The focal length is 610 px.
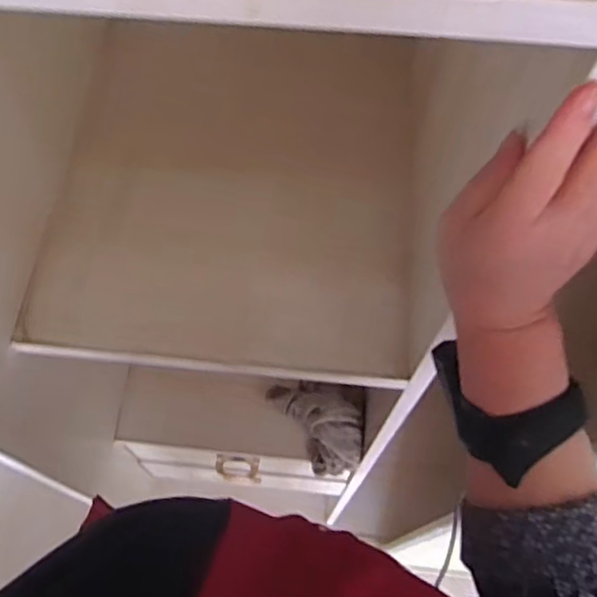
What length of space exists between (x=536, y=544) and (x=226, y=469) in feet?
2.448

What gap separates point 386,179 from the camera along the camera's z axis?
719mm

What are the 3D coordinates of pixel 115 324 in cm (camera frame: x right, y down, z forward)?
(-19.9, 2.9, 65.6)

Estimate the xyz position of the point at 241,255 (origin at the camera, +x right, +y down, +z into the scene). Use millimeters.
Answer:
(-68, -51, 721)

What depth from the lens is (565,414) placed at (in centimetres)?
35.8

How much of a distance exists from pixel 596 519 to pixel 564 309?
175.0 cm

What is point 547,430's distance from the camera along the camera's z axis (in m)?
0.354

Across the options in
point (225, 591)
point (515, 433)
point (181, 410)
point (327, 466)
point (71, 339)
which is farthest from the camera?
point (181, 410)

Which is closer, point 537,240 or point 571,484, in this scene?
point 537,240

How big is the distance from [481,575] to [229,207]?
1.602ft

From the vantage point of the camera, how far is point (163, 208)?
711mm

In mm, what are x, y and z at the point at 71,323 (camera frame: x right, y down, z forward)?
(-241, 26, 638)

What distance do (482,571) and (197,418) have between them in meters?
0.835

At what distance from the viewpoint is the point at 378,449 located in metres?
0.831

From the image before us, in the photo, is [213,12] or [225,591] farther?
[225,591]

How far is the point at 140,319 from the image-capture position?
26.31 inches

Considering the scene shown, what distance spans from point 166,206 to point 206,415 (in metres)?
0.565

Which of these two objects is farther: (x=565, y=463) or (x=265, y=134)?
(x=265, y=134)

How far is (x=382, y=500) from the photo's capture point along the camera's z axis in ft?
5.405

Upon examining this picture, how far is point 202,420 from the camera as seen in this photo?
1164mm

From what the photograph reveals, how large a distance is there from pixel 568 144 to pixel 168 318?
1.624ft

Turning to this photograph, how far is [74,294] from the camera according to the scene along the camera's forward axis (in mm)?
647

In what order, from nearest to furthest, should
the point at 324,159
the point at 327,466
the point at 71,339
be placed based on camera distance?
1. the point at 71,339
2. the point at 324,159
3. the point at 327,466
